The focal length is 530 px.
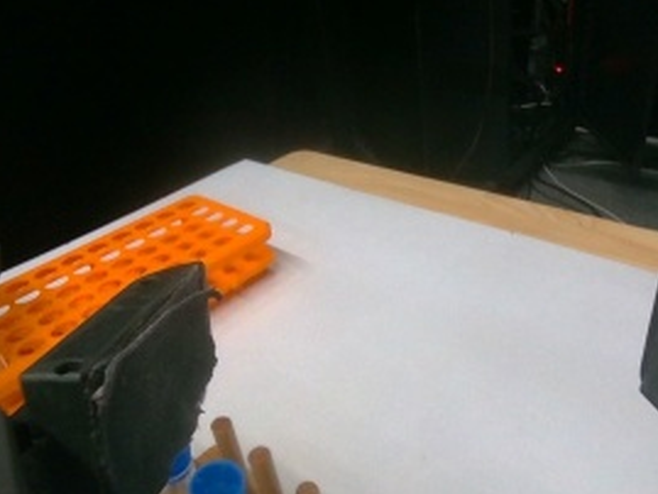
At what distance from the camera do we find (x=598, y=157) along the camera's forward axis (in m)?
2.035

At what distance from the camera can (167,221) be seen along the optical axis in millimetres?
501

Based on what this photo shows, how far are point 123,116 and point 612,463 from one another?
115.9 centimetres

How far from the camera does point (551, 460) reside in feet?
0.918

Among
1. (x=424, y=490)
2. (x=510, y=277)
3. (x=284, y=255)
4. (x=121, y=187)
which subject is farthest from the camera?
(x=121, y=187)

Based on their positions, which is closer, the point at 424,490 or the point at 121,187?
the point at 424,490

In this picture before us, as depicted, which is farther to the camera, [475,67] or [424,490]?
[475,67]

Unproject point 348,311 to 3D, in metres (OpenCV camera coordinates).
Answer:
(0.016, 0.052, 0.423)

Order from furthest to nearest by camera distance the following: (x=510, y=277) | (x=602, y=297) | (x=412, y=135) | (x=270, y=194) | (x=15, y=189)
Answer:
1. (x=412, y=135)
2. (x=15, y=189)
3. (x=270, y=194)
4. (x=510, y=277)
5. (x=602, y=297)

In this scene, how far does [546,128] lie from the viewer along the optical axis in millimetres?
1948

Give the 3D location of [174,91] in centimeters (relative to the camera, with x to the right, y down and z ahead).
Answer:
(-35.3, -35.9, 127.5)

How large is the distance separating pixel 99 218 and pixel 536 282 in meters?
1.025

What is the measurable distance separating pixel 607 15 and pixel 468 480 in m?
1.905

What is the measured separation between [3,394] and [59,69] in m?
0.893

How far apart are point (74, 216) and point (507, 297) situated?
1.003m

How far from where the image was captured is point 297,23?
5.197 ft

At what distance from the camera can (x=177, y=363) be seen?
0.269ft

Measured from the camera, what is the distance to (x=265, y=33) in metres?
1.463

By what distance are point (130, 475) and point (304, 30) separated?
1.692 metres

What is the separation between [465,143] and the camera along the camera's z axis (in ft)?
5.481

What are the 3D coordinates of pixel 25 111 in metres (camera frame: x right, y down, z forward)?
(-0.555, -0.250, 1.032)

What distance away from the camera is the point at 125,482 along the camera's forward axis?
6.9 cm

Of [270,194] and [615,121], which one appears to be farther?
[615,121]
